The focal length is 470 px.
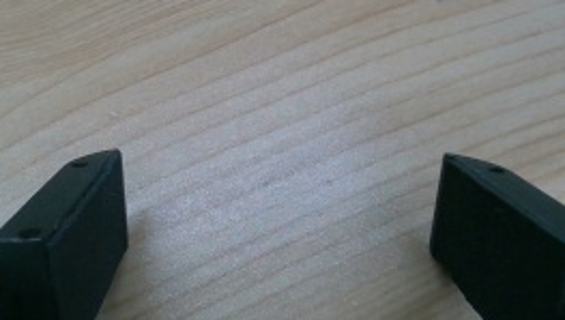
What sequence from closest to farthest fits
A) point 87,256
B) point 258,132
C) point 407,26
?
1. point 87,256
2. point 258,132
3. point 407,26

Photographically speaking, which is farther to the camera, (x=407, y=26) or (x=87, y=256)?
(x=407, y=26)

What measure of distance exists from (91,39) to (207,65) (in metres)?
0.036

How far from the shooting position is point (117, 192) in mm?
88

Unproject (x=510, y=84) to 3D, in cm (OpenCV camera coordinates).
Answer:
(6.3, -2.1, 13.6)

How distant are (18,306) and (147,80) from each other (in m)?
0.076

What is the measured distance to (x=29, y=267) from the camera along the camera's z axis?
0.062 m

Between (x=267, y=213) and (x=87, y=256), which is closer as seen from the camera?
(x=87, y=256)

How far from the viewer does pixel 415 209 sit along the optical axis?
115mm

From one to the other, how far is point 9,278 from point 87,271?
0.013 metres

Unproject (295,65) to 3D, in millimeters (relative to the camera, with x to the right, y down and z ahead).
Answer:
(3, -27, 133)

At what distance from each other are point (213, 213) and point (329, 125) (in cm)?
3.9

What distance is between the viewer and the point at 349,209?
0.114m

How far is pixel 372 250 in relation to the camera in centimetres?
10.9

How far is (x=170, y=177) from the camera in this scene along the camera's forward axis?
4.45 inches

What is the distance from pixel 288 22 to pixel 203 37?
2.6 centimetres

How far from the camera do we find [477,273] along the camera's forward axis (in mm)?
81

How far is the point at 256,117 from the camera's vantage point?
0.124m

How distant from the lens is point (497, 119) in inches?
5.11

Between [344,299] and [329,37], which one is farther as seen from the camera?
[329,37]

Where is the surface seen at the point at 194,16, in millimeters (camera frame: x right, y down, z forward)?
(-27, -44, 139)

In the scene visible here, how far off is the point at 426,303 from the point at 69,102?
3.98 inches

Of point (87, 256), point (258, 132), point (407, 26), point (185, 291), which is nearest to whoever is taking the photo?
point (87, 256)
